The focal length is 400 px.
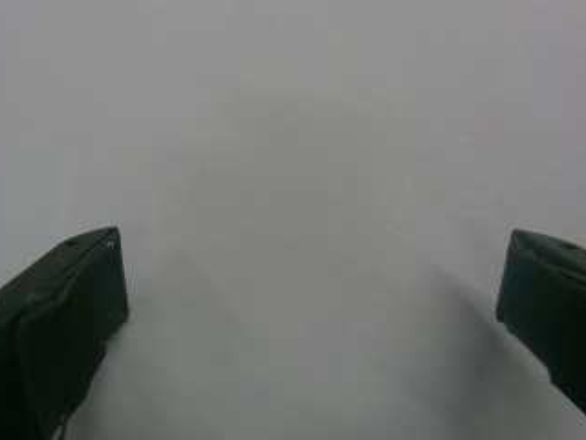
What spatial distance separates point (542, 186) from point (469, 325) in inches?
2.22

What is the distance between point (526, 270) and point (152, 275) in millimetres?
86

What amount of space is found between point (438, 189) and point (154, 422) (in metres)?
0.102

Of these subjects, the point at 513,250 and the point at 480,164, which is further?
the point at 480,164

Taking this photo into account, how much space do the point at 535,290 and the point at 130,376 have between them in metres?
0.089

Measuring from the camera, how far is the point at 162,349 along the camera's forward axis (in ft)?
0.316

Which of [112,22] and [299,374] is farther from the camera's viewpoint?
[112,22]

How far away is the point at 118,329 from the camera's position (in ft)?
0.309

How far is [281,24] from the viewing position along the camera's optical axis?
0.156 m

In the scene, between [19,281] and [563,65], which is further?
[563,65]

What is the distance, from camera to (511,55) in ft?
0.522

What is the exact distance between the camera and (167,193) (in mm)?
116

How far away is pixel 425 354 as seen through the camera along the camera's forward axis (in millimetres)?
102

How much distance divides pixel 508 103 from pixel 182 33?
12.3 cm

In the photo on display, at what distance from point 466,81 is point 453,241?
0.224 feet

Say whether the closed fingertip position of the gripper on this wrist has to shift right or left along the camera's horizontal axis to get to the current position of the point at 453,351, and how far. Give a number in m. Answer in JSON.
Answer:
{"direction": "right", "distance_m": 0.037}

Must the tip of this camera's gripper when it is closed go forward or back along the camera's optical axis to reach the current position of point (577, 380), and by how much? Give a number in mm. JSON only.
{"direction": "back", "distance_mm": 44}

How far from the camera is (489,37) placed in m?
0.163

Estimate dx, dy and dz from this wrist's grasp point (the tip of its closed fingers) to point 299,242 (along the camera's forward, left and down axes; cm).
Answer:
(0.0, 0.2, 0.0)

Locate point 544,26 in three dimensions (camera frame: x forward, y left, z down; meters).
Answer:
(0.170, -0.105, -0.081)

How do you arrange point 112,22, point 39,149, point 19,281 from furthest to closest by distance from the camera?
point 112,22
point 39,149
point 19,281

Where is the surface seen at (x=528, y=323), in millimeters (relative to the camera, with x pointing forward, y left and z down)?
(78, -45, 20)

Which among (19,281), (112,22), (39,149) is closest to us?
(19,281)

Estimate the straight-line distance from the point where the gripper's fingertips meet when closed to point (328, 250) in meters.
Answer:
0.006

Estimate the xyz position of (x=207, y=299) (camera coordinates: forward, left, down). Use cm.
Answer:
(10.3, 2.2, 2.1)

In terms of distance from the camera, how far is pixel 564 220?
0.124 meters

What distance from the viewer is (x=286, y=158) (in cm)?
12.6
